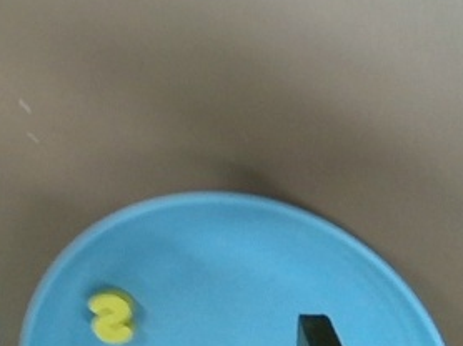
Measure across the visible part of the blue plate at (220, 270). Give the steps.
Real span ≈ 18.7 cm
Edges: (22, 340), (442, 340)
Apparent span = 442 − 22 = 420 px
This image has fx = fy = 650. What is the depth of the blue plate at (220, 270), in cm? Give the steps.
Distance = focal length × real span / apparent span = 650 × 18.7 / 420 = 28.9 cm
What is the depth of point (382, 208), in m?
0.28
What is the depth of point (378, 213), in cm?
28.4
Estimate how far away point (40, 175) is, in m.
0.32
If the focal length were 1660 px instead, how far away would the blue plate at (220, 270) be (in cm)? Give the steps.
Distance = focal length × real span / apparent span = 1660 × 18.7 / 420 = 73.9 cm
